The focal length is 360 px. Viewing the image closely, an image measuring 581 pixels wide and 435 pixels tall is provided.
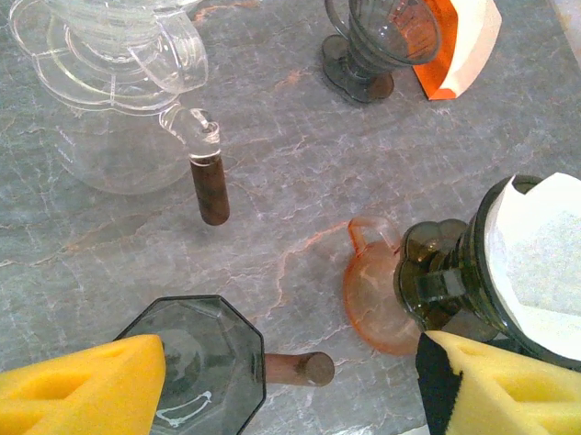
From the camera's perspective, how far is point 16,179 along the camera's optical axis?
26.3 cm

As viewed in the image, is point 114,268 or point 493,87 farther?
point 493,87

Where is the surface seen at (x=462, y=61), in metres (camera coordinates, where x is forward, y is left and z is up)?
(0.410, -0.196, 0.177)

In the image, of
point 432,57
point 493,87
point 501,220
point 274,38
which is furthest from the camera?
point 493,87

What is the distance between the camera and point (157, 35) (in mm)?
154

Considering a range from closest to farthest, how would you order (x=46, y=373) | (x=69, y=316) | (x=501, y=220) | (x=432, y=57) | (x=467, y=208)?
(x=46, y=373)
(x=501, y=220)
(x=69, y=316)
(x=432, y=57)
(x=467, y=208)

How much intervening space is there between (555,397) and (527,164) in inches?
20.37

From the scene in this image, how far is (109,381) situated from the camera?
68 mm

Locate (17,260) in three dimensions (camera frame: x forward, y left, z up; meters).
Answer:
(0.248, 0.192, -0.030)

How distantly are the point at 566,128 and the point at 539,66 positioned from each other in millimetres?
112

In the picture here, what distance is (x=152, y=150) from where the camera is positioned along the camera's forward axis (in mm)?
308

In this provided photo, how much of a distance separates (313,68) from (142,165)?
0.725ft

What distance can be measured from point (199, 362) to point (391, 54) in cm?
30.6

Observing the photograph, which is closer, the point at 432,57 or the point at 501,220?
the point at 501,220

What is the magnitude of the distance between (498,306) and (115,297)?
0.808 ft

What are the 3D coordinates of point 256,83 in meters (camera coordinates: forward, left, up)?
(0.370, 0.035, 0.138)

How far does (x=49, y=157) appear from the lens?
27.6 cm

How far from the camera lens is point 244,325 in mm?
197

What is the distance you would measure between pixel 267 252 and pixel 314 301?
0.060m

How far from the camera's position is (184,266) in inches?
11.34

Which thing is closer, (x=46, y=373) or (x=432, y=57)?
(x=46, y=373)

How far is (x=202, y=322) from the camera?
189 millimetres

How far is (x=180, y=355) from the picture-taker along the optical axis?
18.0cm
